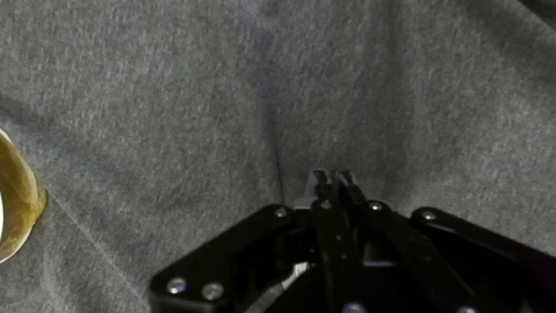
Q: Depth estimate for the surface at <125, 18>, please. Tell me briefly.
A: I'd estimate 169mm.
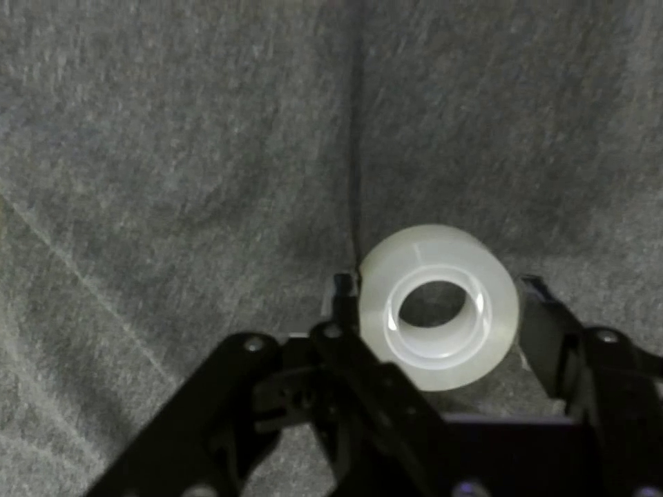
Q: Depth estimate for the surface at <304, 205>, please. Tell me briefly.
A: I'd estimate 175mm.
